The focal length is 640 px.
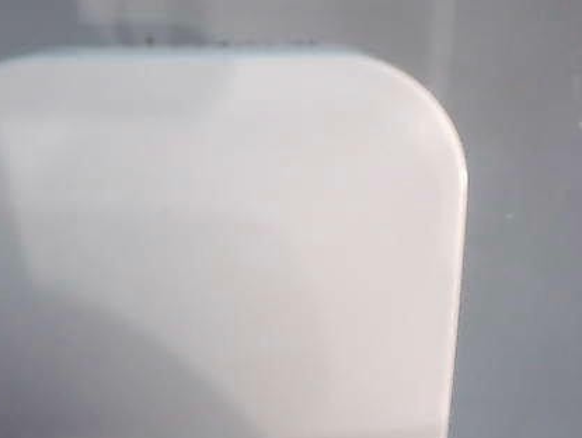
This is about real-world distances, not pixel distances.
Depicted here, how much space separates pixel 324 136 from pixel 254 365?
31 mm

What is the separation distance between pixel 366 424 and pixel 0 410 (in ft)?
0.160

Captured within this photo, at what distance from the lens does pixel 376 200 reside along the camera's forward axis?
78mm

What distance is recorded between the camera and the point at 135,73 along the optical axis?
2.83 inches

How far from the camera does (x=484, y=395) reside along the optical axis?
0.636 ft

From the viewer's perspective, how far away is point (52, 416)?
85mm

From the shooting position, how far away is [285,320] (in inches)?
3.23

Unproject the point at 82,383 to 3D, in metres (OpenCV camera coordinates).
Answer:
(-0.027, 0.021, 0.083)

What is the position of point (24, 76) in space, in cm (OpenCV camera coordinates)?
(-3.0, -1.6, 7.2)

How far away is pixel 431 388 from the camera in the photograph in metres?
0.087

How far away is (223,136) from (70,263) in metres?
0.025

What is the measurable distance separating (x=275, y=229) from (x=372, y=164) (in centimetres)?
1.4

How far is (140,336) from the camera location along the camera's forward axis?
0.268 feet

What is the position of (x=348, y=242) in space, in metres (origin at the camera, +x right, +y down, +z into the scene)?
(0.007, 0.003, 0.079)

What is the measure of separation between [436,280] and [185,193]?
0.111 ft

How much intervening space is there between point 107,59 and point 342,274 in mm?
38

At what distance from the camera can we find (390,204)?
0.257ft

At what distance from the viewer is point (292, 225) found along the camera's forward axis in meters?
0.078
